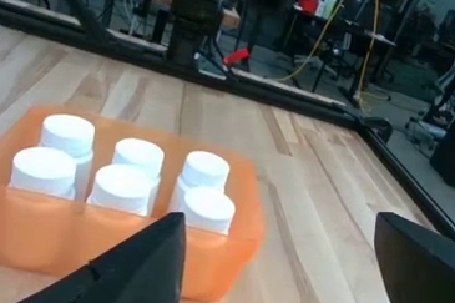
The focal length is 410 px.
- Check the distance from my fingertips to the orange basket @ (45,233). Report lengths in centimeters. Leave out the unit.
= 19.1
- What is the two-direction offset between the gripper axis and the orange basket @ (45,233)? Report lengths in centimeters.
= 13.4 left and 6.8 down
